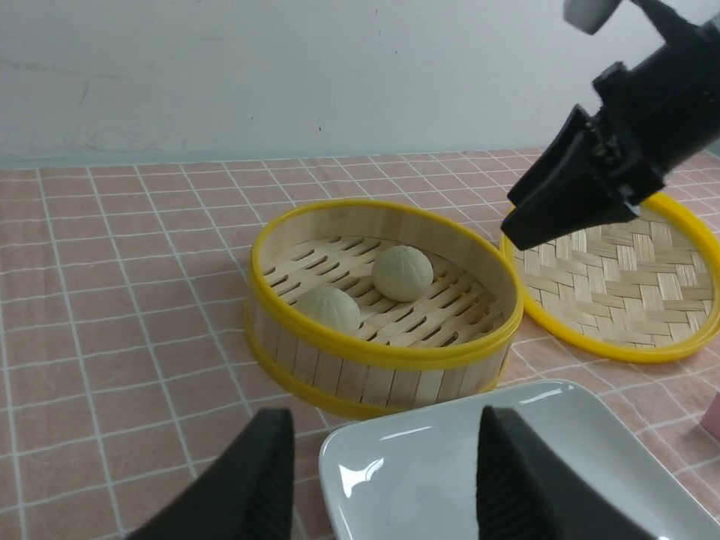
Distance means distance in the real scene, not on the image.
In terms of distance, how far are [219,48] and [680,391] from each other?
0.552 metres

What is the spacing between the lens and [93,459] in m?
0.409

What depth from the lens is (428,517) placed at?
41.6 centimetres

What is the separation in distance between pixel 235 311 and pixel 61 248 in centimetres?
16.5

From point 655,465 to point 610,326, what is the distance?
17.7 centimetres

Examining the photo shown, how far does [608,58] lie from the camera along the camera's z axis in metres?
0.975

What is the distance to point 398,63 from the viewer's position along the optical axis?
0.824 meters

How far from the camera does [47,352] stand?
475mm

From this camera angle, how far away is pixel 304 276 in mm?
575

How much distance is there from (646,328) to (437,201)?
275 mm

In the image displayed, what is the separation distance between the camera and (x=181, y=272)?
584 mm

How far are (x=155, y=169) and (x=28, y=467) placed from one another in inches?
15.89

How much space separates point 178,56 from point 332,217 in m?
0.246

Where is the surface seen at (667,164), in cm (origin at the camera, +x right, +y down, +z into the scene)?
(16.7, -5.7, 37.1)

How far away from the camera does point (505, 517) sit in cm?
9.6

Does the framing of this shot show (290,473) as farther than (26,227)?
No

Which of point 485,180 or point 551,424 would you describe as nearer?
point 551,424

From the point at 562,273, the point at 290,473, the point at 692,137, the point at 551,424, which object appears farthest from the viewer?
the point at 562,273

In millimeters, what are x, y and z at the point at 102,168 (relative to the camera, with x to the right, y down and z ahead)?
(-268, -106, 710)

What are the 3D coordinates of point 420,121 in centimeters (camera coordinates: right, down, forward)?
(8.0, -19.5, 89.5)

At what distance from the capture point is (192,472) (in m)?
0.415

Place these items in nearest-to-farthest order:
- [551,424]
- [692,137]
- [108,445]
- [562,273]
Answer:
[692,137]
[108,445]
[551,424]
[562,273]

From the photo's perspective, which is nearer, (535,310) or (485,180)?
(535,310)
